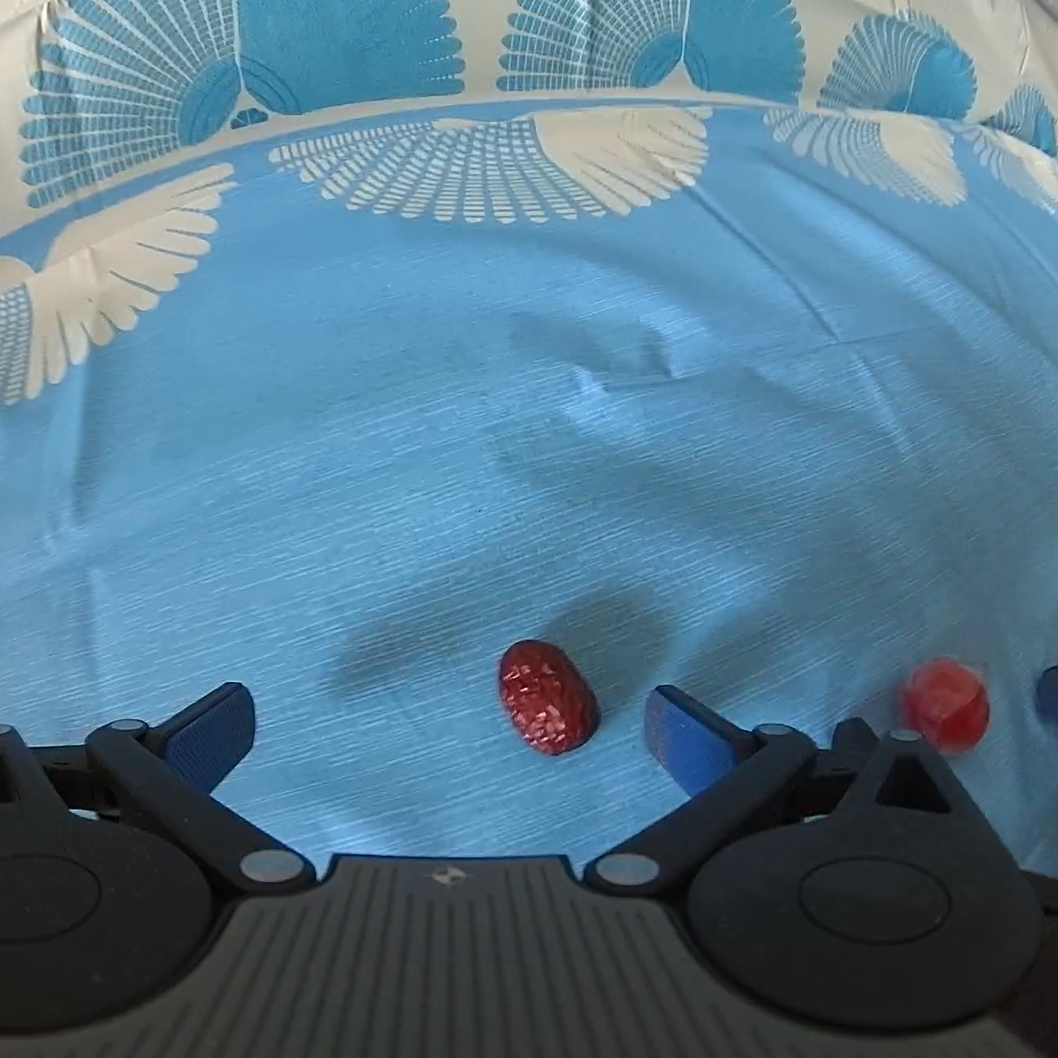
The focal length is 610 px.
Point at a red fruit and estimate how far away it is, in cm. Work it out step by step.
Location: (550, 703)
Opposite edges: (510, 647), (578, 745)
Size in pixels = √((578 − 510)² + (745 − 647)²) = 119 px
Physical size ≈ 3.1 cm
Depth = focal length × physical size / size in pixels = 610 × 3.1 / 119 = 15.9 cm
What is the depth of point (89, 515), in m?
0.199
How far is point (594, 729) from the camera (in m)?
0.151
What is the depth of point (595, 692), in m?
0.161
